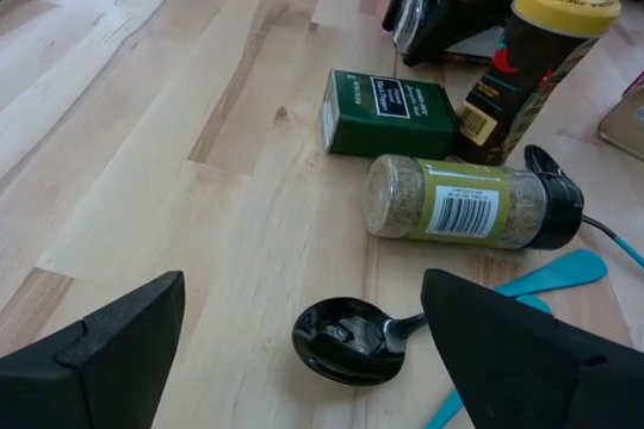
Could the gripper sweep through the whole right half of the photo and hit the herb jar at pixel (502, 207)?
yes
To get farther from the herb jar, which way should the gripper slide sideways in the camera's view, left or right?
left
